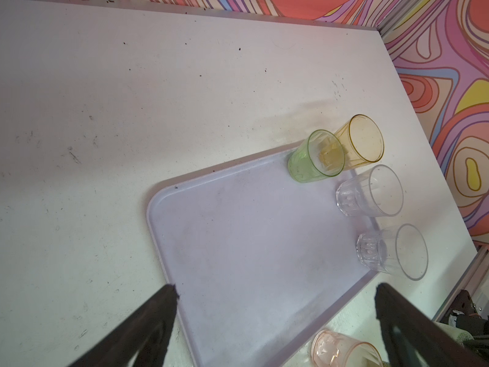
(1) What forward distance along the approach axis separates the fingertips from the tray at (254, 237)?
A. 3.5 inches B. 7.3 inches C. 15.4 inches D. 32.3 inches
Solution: B
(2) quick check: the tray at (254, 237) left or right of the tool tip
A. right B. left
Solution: B
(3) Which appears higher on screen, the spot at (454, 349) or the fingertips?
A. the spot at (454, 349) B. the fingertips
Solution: B
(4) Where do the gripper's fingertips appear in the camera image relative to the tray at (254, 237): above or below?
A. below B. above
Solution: A
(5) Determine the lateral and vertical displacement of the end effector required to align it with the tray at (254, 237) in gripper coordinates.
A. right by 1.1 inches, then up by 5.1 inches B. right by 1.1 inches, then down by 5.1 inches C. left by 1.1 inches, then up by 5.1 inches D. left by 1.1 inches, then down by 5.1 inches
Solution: D
